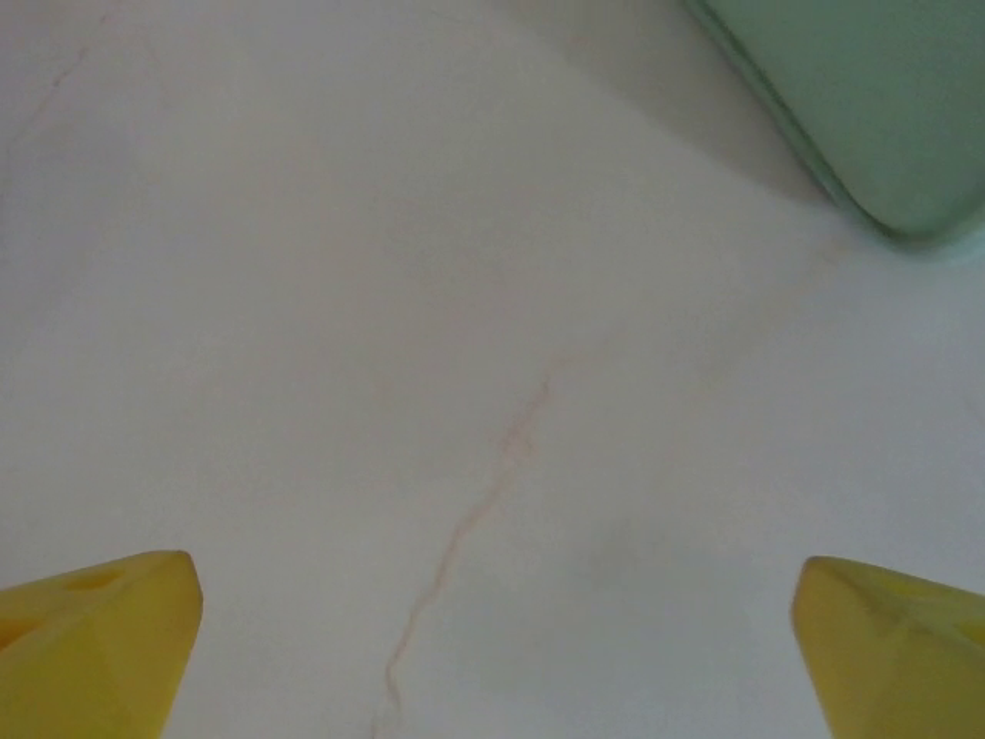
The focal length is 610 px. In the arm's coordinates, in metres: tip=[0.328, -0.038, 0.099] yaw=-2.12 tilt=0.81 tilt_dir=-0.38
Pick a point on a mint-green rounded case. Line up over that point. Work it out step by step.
Mint-green rounded case: pixel (862, 108)
Where the gripper would land: (548, 580)
Error right in the image ≈ 0.092 m
Error up in the image ≈ 0.121 m
Image right, in the arm's axes = (cos(yaw), sin(yaw)) = (cos(-2.12), sin(-2.12)) = (-0.522, -0.853)
Image up, in the arm's axes = (-sin(yaw), cos(yaw)) = (0.853, -0.522)
Move = error right × image right + error up × image up = 0.092 × (-0.522, -0.853) + 0.121 × (0.853, -0.522) = (0.055, -0.142) m
Goal = tip + move = (0.328, -0.038) + (0.055, -0.142) = (0.383, -0.180) m
Distance to move = √(0.055² + (-0.142)²) = 0.152 m
Already lined up (within 0.02 m)? 0.152 ≥ 0.02, so no
